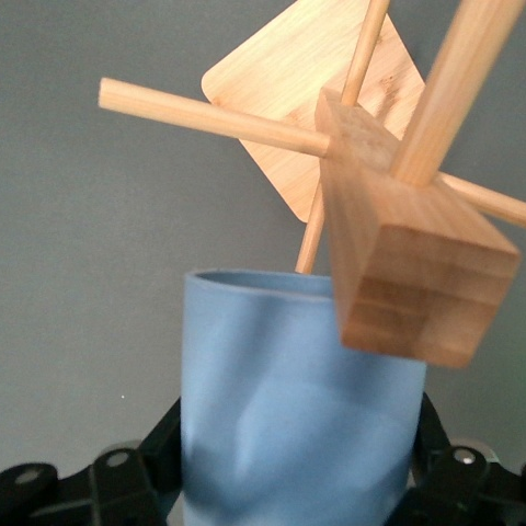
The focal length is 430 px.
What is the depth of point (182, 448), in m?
0.125
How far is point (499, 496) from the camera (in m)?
0.100
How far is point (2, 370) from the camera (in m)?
0.489
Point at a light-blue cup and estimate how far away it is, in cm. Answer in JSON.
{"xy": [299, 422], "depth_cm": 9.8}
